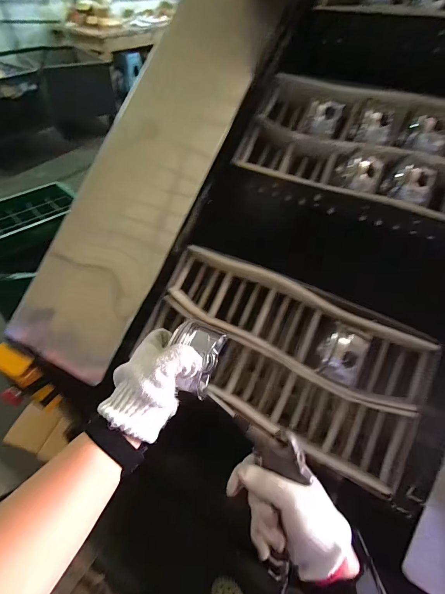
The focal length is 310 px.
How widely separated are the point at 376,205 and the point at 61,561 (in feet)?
2.062

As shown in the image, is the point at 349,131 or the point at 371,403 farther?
the point at 349,131

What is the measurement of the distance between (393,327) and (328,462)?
215 mm

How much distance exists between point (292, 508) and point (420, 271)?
0.436m

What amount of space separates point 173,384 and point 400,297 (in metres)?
0.454

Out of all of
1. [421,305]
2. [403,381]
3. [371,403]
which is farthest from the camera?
[421,305]

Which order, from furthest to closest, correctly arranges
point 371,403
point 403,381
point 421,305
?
point 421,305 → point 403,381 → point 371,403

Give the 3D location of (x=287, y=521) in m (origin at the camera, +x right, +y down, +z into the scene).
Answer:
(0.063, 0.220, 0.302)

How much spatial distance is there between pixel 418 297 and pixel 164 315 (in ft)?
1.471

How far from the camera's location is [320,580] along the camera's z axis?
285 millimetres

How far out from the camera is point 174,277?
0.548 meters

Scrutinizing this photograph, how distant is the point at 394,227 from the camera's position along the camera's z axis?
53.9 cm

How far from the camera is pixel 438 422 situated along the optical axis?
429 millimetres

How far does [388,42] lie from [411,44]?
44 mm

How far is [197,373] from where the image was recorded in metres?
0.345

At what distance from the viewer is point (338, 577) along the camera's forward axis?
279mm

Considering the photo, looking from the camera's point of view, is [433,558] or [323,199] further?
[323,199]

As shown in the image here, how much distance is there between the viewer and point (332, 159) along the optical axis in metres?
0.556

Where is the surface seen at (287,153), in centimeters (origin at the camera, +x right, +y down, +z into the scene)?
(12.3, -27.4, 59.1)

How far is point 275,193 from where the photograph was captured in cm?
60.1

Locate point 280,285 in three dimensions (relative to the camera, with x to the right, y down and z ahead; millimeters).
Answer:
(98, -19, 527)

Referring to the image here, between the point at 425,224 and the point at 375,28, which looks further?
the point at 375,28

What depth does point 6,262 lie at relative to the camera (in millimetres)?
1743
